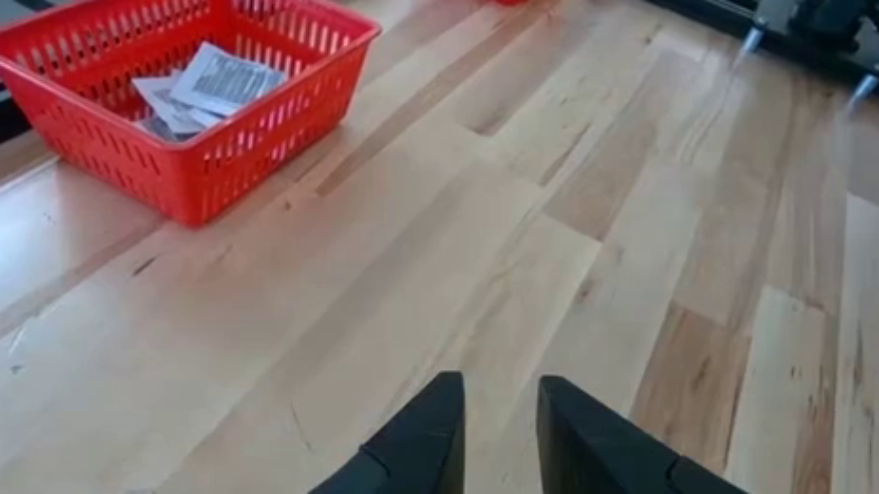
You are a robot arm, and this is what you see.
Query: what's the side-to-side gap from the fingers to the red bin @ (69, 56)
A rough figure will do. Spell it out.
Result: one hundred ninety-six millimetres to the left
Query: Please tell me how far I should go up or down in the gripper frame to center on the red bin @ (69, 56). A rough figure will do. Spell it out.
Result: sixty-seven millimetres up
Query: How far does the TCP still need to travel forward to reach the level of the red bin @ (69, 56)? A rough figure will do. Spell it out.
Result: two hundred seventeen millimetres
